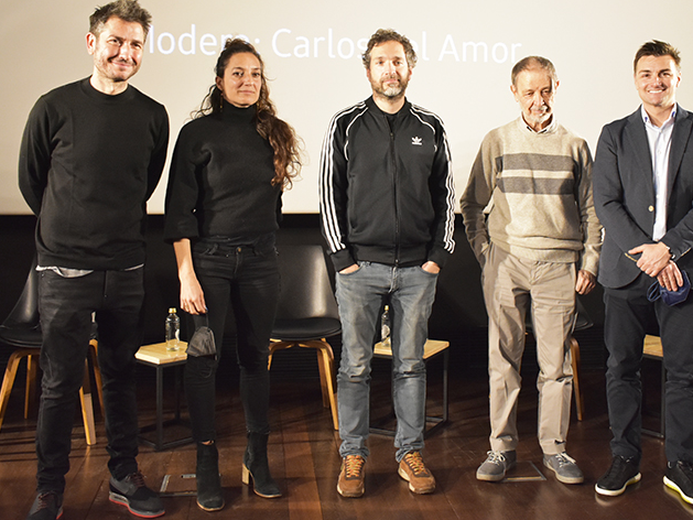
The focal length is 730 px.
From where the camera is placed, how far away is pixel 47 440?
7.72 ft

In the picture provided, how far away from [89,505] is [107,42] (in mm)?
1551

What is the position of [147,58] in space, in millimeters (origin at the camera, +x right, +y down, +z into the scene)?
(-1007, -1019, 3722)

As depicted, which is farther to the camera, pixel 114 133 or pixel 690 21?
pixel 690 21

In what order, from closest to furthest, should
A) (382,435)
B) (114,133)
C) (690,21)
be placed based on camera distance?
(114,133)
(382,435)
(690,21)

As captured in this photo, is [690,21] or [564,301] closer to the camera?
[564,301]

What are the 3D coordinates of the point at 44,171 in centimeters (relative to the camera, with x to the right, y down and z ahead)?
(-95, -28, 235)

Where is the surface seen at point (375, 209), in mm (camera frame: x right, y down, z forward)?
(100, -173, 2501)

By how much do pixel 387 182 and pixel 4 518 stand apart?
170 centimetres

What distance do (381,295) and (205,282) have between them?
61cm

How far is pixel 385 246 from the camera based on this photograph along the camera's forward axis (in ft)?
8.26

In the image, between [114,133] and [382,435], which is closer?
[114,133]

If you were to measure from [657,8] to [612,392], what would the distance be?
2.43 metres

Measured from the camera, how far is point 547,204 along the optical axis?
2.62 meters

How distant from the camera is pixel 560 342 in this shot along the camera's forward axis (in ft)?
8.73

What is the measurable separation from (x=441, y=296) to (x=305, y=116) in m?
1.37

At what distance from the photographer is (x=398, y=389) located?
105 inches

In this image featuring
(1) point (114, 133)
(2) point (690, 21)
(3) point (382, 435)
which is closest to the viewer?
(1) point (114, 133)

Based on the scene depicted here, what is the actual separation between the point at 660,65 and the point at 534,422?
1770mm

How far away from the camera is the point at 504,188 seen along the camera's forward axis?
2.70 meters

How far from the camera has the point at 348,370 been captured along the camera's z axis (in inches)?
102

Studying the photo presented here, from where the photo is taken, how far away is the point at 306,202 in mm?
3924

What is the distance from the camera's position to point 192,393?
8.06ft
